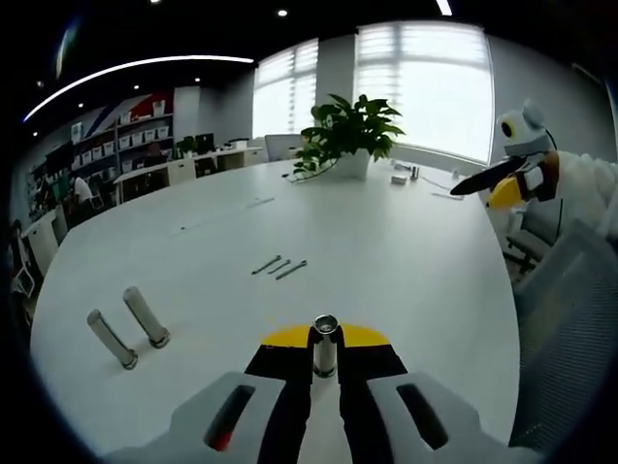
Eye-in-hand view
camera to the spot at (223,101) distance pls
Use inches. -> 172.5 in
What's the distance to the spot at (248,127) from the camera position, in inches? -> 158.8 in
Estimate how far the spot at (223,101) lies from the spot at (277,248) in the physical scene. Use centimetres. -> 584.1 cm
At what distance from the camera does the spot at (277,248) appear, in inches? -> 12.7 in
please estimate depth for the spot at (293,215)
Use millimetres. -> 445 mm
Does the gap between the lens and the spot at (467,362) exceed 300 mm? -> No
